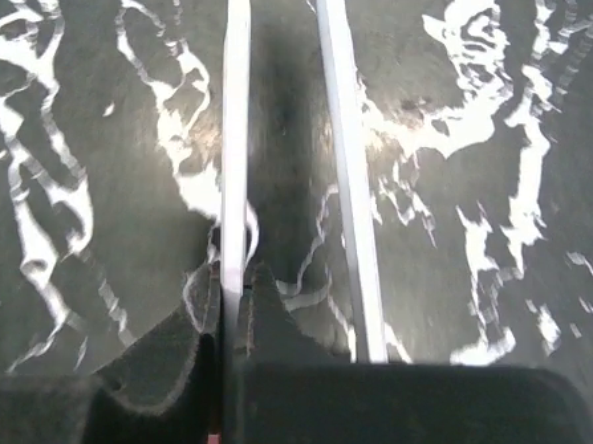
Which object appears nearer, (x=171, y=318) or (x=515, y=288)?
(x=171, y=318)

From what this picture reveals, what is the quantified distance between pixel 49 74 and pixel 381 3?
0.349 feet

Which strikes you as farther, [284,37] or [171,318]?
[284,37]

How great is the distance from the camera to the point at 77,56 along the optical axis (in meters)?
0.176

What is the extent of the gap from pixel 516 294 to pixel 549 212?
0.029 meters

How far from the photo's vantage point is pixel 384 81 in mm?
182

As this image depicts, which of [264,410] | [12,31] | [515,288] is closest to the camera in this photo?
[264,410]

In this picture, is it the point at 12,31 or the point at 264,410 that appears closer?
the point at 264,410

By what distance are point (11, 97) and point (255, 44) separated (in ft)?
0.262

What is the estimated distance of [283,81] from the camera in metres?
0.180

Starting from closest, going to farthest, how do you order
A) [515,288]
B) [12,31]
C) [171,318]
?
[171,318], [12,31], [515,288]

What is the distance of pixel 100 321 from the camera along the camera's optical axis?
19.2 cm

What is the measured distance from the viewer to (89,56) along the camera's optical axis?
177 millimetres

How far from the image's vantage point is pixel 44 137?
180 millimetres

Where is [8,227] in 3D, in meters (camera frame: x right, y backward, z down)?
(-0.095, -0.185, 0.002)

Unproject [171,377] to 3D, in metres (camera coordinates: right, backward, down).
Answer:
(-0.017, -0.076, 0.021)

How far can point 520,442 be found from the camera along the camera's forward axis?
0.105 feet

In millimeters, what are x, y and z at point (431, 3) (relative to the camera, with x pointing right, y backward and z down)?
(41, -178, -67)

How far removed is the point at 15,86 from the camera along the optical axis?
17.7 centimetres

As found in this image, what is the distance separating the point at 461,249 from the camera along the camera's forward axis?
0.630 ft

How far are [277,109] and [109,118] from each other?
0.177 ft

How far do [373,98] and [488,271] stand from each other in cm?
6.8
